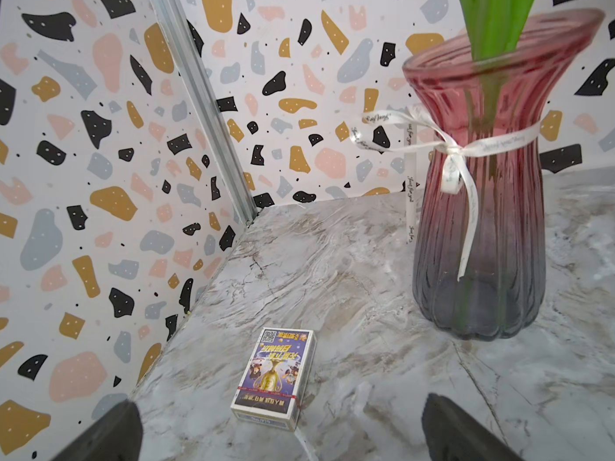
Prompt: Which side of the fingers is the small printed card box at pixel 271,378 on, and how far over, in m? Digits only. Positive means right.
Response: -0.010

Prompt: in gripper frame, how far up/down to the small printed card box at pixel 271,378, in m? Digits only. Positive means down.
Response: 0.142

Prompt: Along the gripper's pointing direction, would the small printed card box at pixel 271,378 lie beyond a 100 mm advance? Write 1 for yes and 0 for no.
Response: 1

